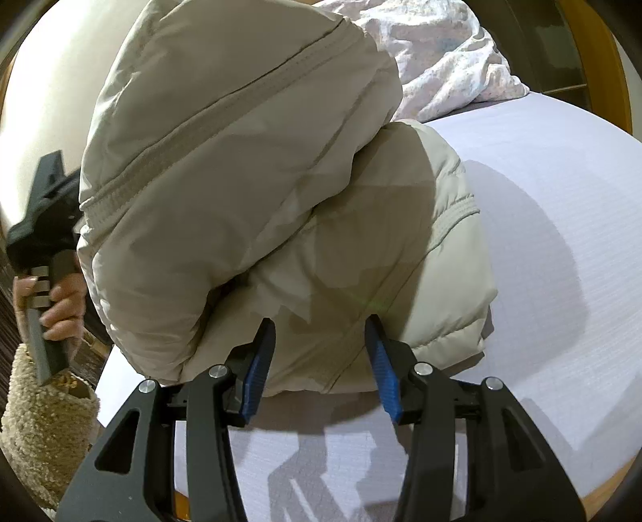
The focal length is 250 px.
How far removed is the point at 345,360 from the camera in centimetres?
11.8

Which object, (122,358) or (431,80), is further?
(431,80)

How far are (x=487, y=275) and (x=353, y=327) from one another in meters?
0.07

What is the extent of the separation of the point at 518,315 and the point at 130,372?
1.223ft

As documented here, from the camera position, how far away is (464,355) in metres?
0.10

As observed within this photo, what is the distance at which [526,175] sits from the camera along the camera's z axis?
158mm

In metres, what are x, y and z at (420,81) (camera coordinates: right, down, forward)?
(0.170, -0.304, 0.316)

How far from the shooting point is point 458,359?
100mm

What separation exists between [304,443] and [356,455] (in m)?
0.03

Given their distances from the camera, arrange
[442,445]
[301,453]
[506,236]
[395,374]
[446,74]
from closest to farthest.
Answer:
[442,445] < [395,374] < [301,453] < [506,236] < [446,74]

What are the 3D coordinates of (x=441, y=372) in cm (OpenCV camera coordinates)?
(4.1, 3.8, 7.0)

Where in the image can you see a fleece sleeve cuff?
(44, 422)

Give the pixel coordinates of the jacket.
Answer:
[256, 192]

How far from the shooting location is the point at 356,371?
0.12 metres

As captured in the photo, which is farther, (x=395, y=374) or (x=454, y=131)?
(x=454, y=131)

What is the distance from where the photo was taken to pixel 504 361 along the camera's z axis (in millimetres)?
91

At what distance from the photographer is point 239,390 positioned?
68 mm

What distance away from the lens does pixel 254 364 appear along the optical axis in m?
0.08

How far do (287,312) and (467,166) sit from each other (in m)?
0.23
